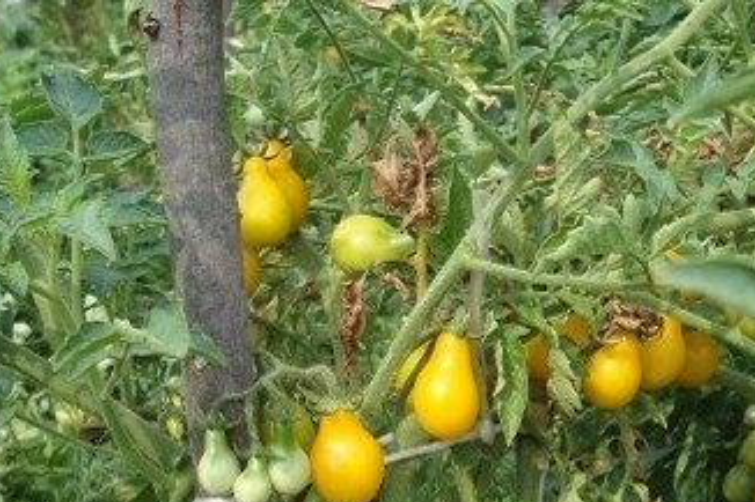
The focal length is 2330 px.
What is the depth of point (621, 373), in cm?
119.3
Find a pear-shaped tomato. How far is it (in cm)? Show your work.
Position in the image: (448, 389)
Opposite edges: (443, 438), (450, 331)
Size in the image = sqrt((450 - 443)^2 + (438 - 331)^2) = 107 px
Real size: about 5.1 cm
Distance from the camera = focal length * real size / size in the image = 2330 * 5.1 / 107 = 111.1 cm
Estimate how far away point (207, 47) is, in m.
1.108
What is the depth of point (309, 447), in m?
1.153
